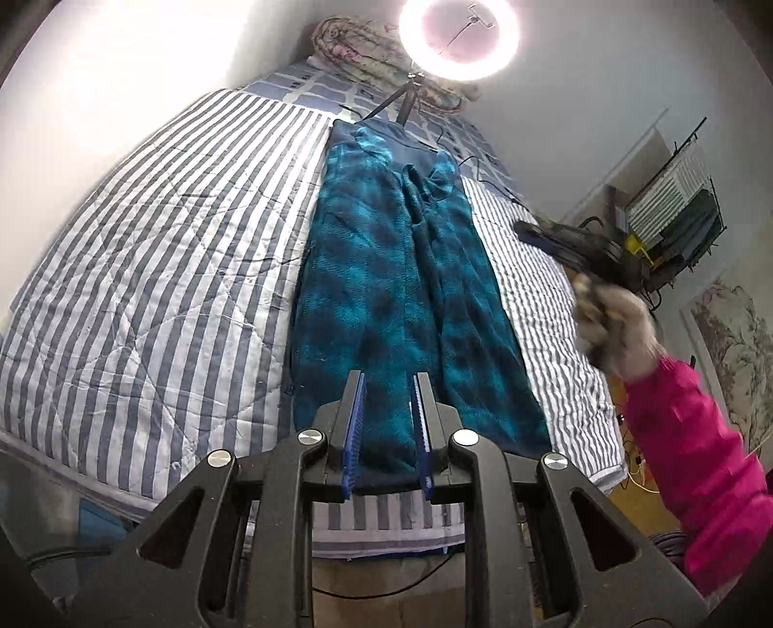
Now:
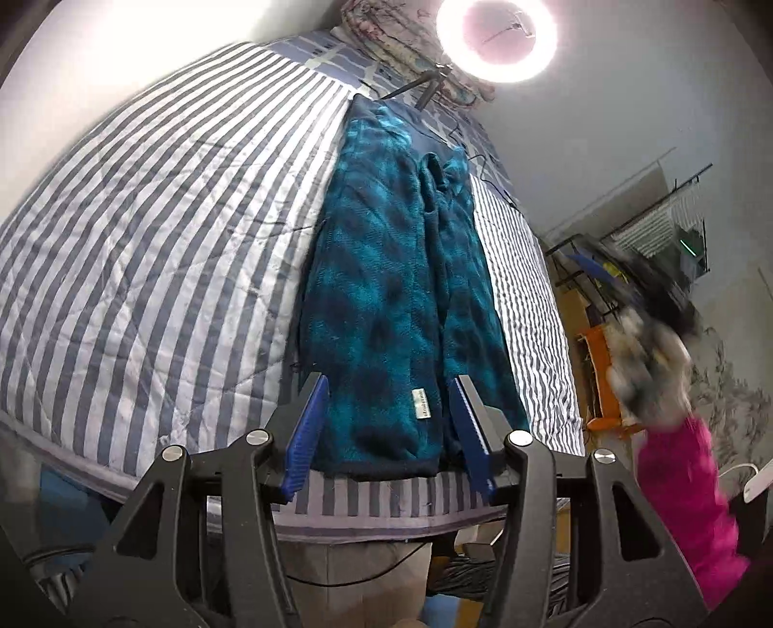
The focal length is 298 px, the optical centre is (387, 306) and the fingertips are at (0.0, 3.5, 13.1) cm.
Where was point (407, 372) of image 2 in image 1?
[403, 384]
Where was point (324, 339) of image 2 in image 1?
[312, 362]
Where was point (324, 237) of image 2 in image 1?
[309, 266]
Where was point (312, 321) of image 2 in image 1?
[300, 346]
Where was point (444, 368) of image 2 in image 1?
[444, 376]
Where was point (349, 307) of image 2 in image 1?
[336, 328]
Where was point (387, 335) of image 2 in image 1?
[379, 350]
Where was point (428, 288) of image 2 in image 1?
[421, 299]
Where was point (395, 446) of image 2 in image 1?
[391, 458]
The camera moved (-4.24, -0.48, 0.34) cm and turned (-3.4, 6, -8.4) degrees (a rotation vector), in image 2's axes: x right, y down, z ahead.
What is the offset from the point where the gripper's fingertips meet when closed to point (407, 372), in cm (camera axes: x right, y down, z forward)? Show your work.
In image 1: (403, 384)
Lens distortion: small
Without the rotation = (403, 384) rotated by (3.4, -6, 8.4) degrees = (362, 365)
Parallax in x = 362 - 407 = -45 px
Pixels from centre = 362 - 387 = -25 px
Depth = (focal length · move right - pixels from centre · move ahead) / parallax = (298 · (-4.24) - (-25) · 0.34) / (-45) = (-1263.52 - (-8.5)) / (-45) = -1255.02 / (-45) = 27.9 cm
Right of the camera = (x - centre x) · depth / focal length = (407 - 387) · 27.9 / 298 = 1.9 cm
Down from the camera = (y - centre y) · depth / focal length = (372 - 306) · 27.9 / 298 = 6.2 cm
Offset = (right, down, depth) - fingertips = (1.9, 6.2, 27.9) - (0.0, 3.5, 13.1) = (1.9, 2.7, 14.8) cm
Between the fingers? no
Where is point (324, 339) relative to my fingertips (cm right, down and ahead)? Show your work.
In image 1: (312, 362)
Lens distortion: small
Without the rotation = (312, 362) rotated by (3.4, -6, 8.4) degrees = (272, 331)
Parallax in x = 272 - 324 = -52 px
Pixels from centre = 272 - 387 = -115 px
Depth = (focal length · move right - pixels from centre · move ahead) / parallax = (298 · (-4.24) - (-115) · 0.34) / (-52) = (-1263.52 - (-39.1)) / (-52) = -1224.42 / (-52) = 23.5 cm
Right of the camera = (x - centre x) · depth / focal length = (324 - 387) · 23.5 / 298 = -5.0 cm
Down from the camera = (y - centre y) · depth / focal length = (339 - 306) · 23.5 / 298 = 2.6 cm
Offset = (right, down, depth) - fingertips = (-5.0, 2.6, 23.5) - (0.0, 3.5, 13.1) = (-5.0, -0.9, 10.4) cm
Between the fingers? no
